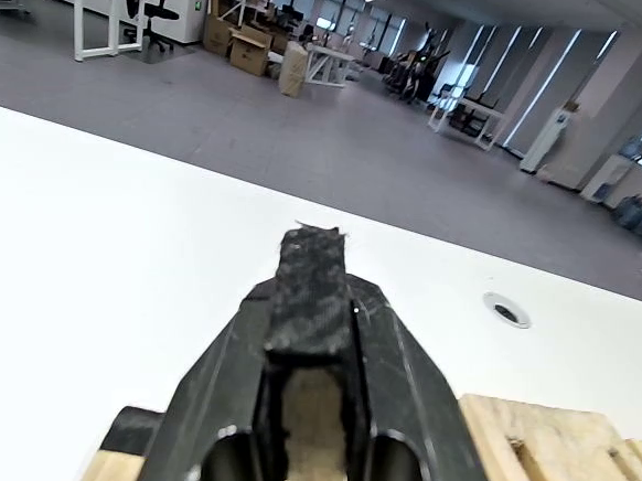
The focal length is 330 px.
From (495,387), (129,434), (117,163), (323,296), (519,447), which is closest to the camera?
(323,296)

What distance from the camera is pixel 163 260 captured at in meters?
0.283

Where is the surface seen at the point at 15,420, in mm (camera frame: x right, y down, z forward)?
(-150, 89, 158)

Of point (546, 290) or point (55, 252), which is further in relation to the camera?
point (546, 290)

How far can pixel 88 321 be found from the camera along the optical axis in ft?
0.707

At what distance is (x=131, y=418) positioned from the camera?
162 mm

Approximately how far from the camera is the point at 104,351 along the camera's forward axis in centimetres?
20.2

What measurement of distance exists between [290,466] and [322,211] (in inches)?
15.60

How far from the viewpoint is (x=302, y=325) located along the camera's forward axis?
0.060m

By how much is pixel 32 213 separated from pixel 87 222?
39 millimetres

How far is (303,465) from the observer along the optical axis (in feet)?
0.218

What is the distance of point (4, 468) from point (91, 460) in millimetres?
34

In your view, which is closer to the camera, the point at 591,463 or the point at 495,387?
the point at 591,463

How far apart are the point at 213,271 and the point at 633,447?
1.224 feet

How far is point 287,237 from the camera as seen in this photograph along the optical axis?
0.284 ft

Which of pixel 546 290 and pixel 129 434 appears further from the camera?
pixel 546 290

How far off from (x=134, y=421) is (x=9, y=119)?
0.405 meters

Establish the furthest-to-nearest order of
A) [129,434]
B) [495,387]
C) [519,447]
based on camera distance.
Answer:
1. [495,387]
2. [519,447]
3. [129,434]

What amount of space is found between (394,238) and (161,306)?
12.41 inches

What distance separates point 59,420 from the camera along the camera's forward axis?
16.4cm

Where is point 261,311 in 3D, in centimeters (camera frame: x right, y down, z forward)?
(-1.3, 1.6, 7.4)

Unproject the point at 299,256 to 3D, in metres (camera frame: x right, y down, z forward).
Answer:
(-0.005, 0.004, 0.079)

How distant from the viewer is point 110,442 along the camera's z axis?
150 millimetres
